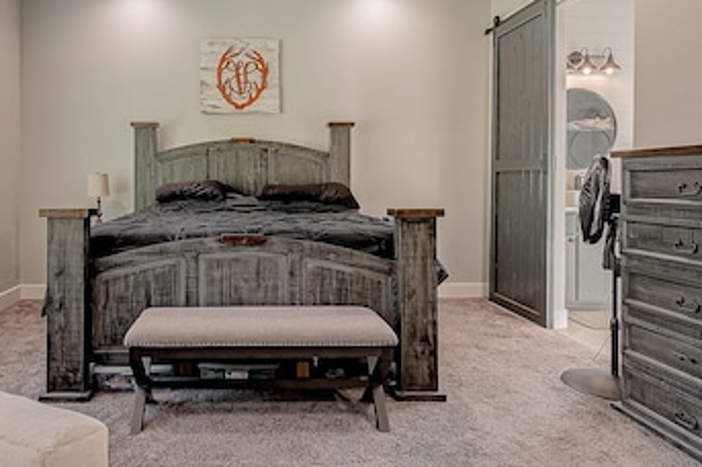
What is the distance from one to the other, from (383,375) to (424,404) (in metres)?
0.44

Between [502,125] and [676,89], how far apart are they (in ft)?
5.62

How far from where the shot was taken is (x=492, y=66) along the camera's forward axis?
16.2 feet

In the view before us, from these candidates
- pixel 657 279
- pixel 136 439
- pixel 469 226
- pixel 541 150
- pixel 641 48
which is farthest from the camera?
pixel 469 226

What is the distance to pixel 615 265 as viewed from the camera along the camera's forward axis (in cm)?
313

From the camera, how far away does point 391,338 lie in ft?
7.87

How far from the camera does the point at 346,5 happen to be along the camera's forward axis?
4693mm

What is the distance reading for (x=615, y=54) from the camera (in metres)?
5.28

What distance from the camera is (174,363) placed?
7.59 feet

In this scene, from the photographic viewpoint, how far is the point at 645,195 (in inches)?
104

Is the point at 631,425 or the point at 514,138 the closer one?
the point at 631,425

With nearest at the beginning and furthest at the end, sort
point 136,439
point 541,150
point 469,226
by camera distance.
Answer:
1. point 136,439
2. point 541,150
3. point 469,226

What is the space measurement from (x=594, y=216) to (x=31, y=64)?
451 cm

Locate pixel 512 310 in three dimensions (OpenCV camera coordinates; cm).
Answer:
(124, 59, 468)

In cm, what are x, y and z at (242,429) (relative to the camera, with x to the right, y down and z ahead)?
(-50, 85, 235)

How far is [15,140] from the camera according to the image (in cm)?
414

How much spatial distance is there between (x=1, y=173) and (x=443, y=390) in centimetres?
375

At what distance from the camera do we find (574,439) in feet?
8.38

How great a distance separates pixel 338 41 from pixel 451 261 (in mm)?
2281

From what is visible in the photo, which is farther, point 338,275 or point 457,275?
point 457,275

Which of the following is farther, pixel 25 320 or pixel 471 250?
pixel 471 250

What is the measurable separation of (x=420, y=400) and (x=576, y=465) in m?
0.71

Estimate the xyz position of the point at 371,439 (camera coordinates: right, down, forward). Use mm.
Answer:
(52, 856, 2367)
